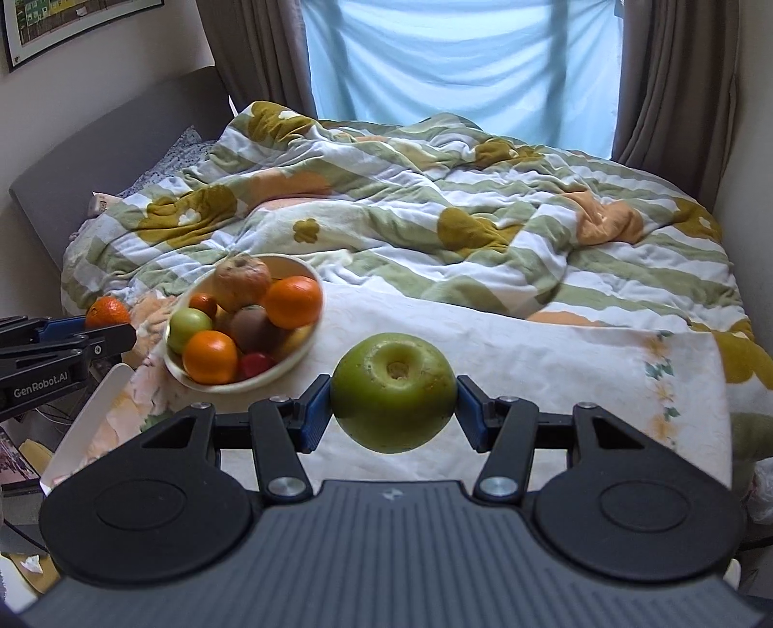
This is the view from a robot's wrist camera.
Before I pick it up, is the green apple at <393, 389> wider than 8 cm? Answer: nope
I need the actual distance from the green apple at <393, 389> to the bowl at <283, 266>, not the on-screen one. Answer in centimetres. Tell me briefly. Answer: My estimate is 34.2 cm.
